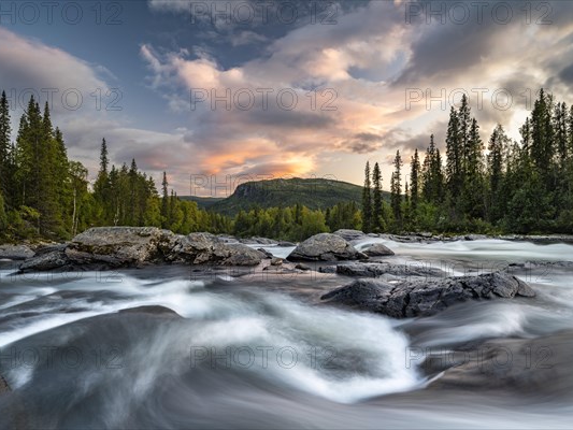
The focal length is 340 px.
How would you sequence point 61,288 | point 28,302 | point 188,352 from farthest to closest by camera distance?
1. point 61,288
2. point 28,302
3. point 188,352

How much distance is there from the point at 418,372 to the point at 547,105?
241 ft

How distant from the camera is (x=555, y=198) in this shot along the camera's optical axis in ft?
150

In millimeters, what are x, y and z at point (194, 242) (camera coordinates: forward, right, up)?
(16342, -4339, -1297)

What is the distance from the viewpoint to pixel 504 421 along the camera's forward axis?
3432 mm

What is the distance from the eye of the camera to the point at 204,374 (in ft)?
16.4

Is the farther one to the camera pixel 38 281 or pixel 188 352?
pixel 38 281

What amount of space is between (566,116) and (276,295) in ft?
258

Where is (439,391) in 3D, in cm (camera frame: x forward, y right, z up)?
(430, 193, -223)

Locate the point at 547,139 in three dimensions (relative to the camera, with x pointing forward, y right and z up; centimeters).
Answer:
(5674, 4393, 1271)

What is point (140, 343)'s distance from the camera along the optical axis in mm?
6066

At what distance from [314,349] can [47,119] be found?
2297 inches

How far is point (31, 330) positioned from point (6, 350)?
1.12m

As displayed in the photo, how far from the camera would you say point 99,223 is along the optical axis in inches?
2640

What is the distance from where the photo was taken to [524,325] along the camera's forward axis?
6261 millimetres

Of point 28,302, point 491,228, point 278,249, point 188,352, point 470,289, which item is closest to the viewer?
point 188,352

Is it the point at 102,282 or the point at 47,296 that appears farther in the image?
the point at 102,282

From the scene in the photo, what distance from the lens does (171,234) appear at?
16876 mm

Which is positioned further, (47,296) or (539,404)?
(47,296)

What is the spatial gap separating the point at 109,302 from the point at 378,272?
26.5ft

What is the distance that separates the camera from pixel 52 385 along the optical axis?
446cm

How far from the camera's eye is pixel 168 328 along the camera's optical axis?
686 cm

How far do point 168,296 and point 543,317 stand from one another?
915 centimetres
